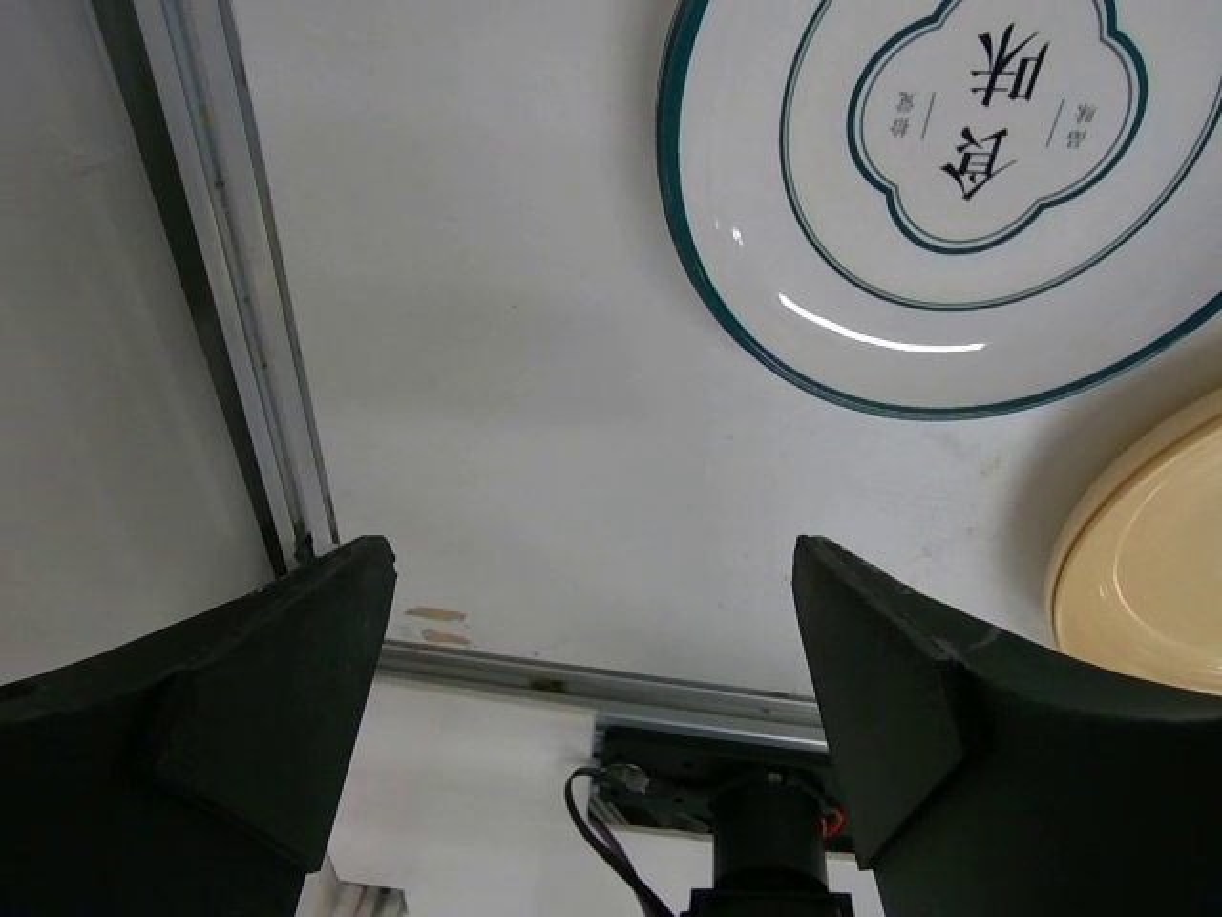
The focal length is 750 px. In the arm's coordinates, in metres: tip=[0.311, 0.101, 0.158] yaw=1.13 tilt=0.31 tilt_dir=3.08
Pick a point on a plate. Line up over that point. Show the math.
Plate: pixel (944, 209)
Where the gripper would land: (646, 287)
Gap right in the picture: about 0.094 m
Gap up in the picture: about 0.032 m
Picture right, in the arm's axes = (cos(yaw), sin(yaw)) = (cos(1.13), sin(1.13)) = (0.427, 0.904)
Picture up, in the arm's axes = (-sin(yaw), cos(yaw)) = (-0.904, 0.427)
Move = gap right * picture right + gap up * picture up = 0.094 * (0.427, 0.904) + 0.032 * (-0.904, 0.427) = (0.011, 0.099) m
New position = tip + move = (0.311, 0.101) + (0.011, 0.099) = (0.322, 0.200) m
Length of the move = sqrt(0.011^2 + 0.099^2) = 0.100 m
Lined up to begin with (within 0.02 m)? 0.100 >= 0.02, so no
